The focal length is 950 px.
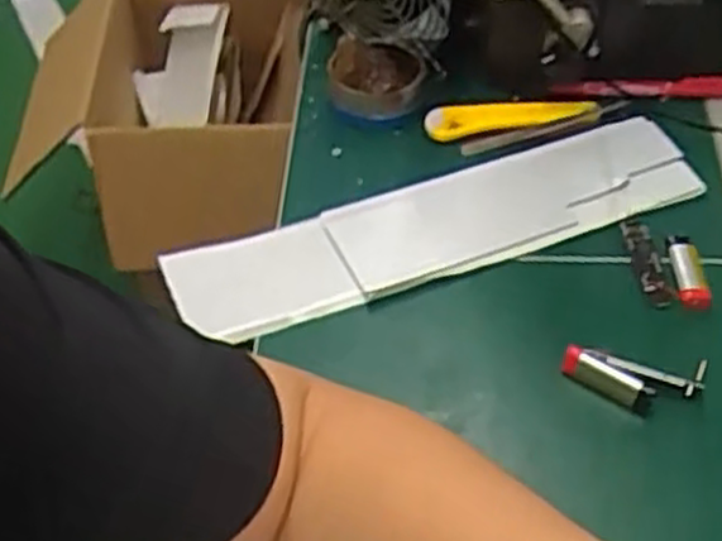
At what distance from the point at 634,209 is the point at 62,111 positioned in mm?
1289

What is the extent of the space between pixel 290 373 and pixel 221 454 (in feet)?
0.234

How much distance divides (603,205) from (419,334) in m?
0.153

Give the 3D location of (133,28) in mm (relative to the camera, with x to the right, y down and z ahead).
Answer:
(-341, -371, 1635)

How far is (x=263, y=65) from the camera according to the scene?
1677 mm

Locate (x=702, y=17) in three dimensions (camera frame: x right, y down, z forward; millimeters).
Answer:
(241, -179, 664)

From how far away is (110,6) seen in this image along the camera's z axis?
5.401 feet

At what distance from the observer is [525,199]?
2.029 ft

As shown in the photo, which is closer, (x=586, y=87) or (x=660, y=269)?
(x=660, y=269)

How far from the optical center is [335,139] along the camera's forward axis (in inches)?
26.73

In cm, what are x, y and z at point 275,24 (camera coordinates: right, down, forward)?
(-12.5, -38.5, 162.0)

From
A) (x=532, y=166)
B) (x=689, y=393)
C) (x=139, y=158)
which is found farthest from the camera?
(x=139, y=158)

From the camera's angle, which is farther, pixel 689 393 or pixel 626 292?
pixel 626 292

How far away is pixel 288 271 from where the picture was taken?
592 mm

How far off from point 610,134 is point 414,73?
143mm

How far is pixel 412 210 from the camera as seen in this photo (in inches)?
24.42

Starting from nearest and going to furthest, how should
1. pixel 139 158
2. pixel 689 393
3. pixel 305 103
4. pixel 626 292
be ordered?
pixel 689 393
pixel 626 292
pixel 305 103
pixel 139 158

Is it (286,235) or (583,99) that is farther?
(583,99)

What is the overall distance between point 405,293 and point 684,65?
0.308 m

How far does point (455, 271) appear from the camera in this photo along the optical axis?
0.589 meters

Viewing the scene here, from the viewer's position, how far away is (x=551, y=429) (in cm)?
53.3

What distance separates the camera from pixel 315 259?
595mm

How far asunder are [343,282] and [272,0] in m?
1.111
